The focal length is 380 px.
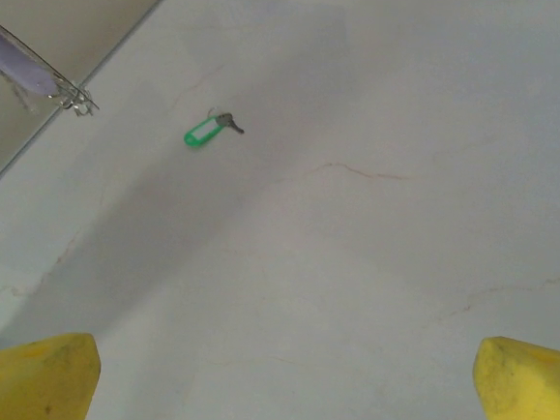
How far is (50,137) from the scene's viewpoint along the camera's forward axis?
506 mm

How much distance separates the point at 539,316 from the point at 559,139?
135mm

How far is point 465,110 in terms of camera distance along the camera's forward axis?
315mm

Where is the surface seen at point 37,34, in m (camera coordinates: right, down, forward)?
(-0.356, -0.258, 0.558)

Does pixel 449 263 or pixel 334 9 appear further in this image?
pixel 334 9

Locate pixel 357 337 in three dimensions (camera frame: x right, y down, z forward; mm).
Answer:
(53, 87, 259)

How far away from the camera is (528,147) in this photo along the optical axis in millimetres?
282

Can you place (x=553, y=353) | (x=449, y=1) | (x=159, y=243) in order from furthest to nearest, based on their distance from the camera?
1. (x=449, y=1)
2. (x=159, y=243)
3. (x=553, y=353)

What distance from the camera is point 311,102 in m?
0.38

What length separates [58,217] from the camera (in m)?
0.42

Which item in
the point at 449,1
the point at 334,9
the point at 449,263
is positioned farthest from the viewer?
the point at 334,9

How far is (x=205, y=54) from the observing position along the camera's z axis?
18.74 inches

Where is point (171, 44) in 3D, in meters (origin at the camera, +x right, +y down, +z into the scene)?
(-0.146, -0.223, 0.514)

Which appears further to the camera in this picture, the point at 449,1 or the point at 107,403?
the point at 449,1

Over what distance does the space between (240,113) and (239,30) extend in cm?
14.2

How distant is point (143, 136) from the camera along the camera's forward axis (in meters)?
0.44

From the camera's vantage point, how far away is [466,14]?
36.5 cm

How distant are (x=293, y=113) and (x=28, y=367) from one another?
336 mm

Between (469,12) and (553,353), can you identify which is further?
(469,12)

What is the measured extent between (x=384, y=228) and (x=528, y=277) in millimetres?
98

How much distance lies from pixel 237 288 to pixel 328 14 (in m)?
0.33

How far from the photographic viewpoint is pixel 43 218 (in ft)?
1.42

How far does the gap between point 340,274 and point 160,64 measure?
0.38 meters
